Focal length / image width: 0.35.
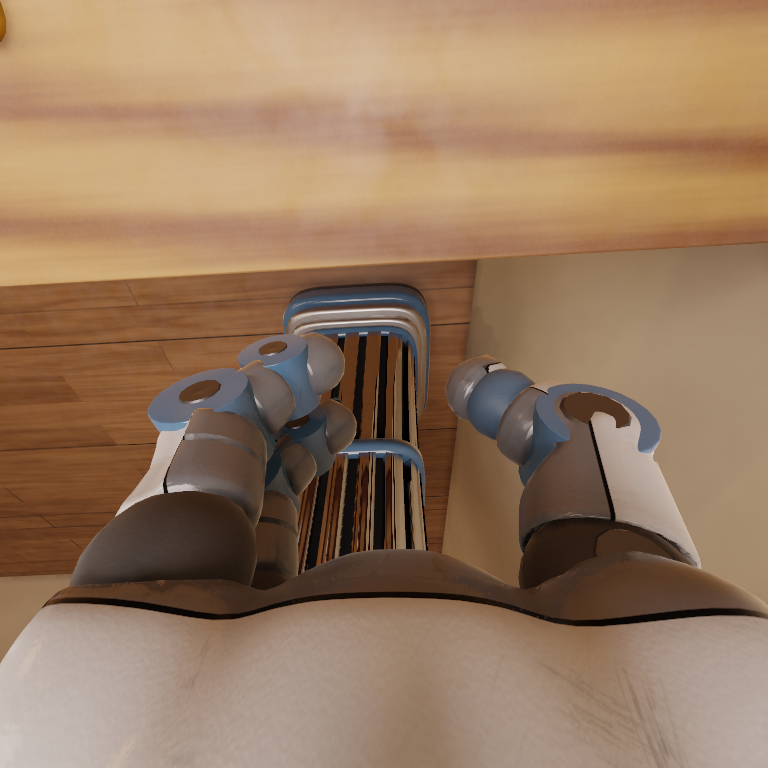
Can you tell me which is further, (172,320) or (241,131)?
(172,320)

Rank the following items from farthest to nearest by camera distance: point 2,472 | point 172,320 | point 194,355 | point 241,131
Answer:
point 2,472, point 194,355, point 172,320, point 241,131

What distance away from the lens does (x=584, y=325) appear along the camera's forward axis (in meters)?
0.458

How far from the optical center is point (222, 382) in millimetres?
76

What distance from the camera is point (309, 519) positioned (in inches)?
17.03

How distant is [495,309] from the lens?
2.691 feet

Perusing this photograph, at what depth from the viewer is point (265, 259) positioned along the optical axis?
0.191m

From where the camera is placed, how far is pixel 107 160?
0.160m

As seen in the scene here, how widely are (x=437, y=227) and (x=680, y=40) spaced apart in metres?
0.132

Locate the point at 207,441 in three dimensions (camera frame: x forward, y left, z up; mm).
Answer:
(59, 35, -11)

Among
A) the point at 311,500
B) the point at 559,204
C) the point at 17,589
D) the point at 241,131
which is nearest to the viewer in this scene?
the point at 241,131

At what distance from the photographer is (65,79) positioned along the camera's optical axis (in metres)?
0.143

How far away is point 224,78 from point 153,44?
0.102ft

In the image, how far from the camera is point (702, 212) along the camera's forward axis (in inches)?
7.09

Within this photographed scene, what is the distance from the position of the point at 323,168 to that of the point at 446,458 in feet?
4.780

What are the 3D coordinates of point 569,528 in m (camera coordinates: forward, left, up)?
(0.053, -0.034, -0.026)

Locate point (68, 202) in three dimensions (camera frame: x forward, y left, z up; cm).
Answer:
(17.1, 18.3, 10.5)

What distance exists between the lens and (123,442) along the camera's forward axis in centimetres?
138.3

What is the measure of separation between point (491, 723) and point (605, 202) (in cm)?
23.8

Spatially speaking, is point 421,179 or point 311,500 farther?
point 311,500

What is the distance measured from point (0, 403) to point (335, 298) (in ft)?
5.074

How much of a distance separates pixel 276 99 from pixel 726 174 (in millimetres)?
252

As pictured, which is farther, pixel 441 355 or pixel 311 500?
pixel 441 355
